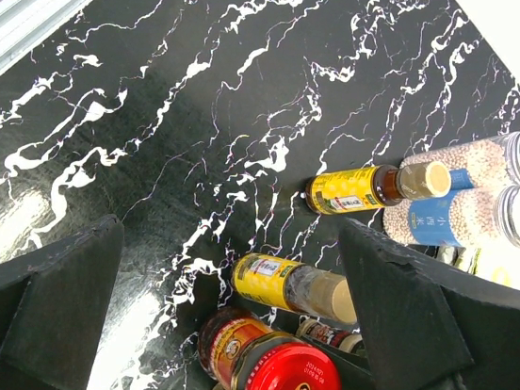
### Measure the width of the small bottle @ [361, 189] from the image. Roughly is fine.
Somewhere near 0.03 m.

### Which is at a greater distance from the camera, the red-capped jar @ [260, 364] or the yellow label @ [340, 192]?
The yellow label lies farther out.

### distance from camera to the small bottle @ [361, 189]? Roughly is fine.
Close to 0.33 m.

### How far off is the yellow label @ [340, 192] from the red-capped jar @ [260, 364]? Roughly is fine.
Estimated: 0.18 m.

